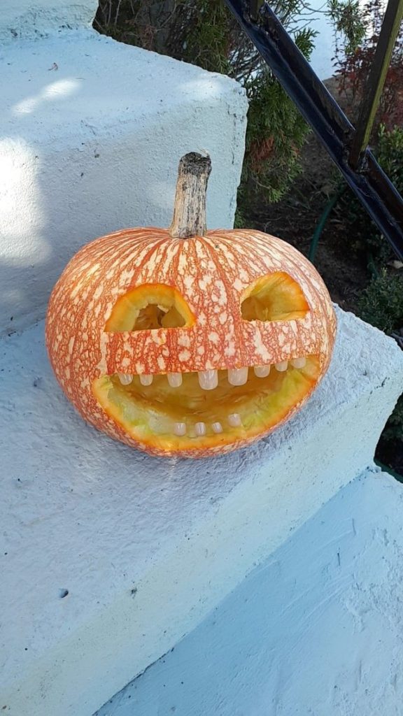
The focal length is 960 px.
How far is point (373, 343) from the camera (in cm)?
103.1
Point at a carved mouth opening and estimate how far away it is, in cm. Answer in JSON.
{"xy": [204, 403], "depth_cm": 85.7}
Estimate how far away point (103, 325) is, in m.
0.798
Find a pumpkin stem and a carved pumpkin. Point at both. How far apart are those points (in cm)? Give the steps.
Pumpkin stem: at (191, 197), depth ≈ 84.5 cm
Carved pumpkin: at (190, 330), depth ≈ 78.1 cm
Gap across the image ≈ 11.9 cm
Depth gap = 84.5 - 78.1 = 6.4 cm
Distance = √(gap across the image² + depth gap²) = √(11.9² + 6.4²) = 13.5 cm
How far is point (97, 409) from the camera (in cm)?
82.4
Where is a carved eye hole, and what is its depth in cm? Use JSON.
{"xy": [150, 309], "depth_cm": 85.3}
